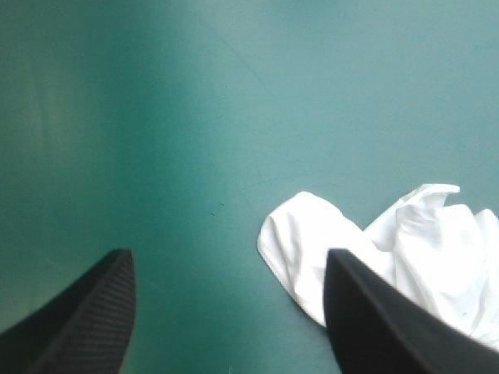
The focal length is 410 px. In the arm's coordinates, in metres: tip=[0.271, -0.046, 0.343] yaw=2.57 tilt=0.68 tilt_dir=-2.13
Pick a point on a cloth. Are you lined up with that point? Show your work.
Cloth: pixel (435, 250)
Going straight down, the gripper lands at: (236, 297)
Error right in the image ≈ 0.178 m
Error up in the image ≈ 0.036 m
Image right, in the arm's axes = (cos(yaw), sin(yaw)) = (cos(2.57), sin(2.57)) = (-0.841, 0.541)
Image up, in the arm's axes = (-sin(yaw), cos(yaw)) = (-0.541, -0.841)
Move = error right × image right + error up × image up = 0.178 × (-0.841, 0.541) + 0.036 × (-0.541, -0.841) = (-0.169, 0.066) m
New position = tip + move = (0.271, -0.046) + (-0.169, 0.066) = (0.102, 0.020) m
Distance to move = √((-0.169)² + 0.066²) = 0.181 m
Lined up (within 0.02 m)? 0.181 ≥ 0.02, so no
